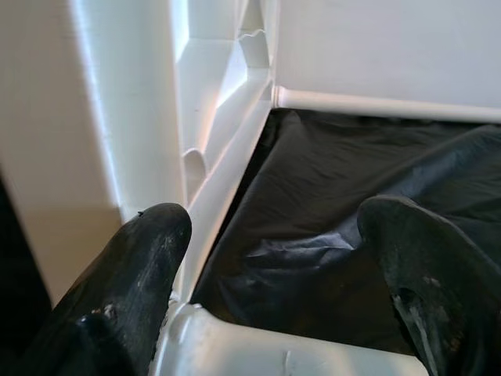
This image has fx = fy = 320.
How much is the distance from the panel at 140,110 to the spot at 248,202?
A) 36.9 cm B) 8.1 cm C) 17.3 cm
C
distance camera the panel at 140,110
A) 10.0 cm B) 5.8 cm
A
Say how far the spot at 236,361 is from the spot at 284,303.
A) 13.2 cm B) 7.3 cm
B
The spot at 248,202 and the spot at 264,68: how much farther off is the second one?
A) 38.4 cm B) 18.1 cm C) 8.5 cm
B
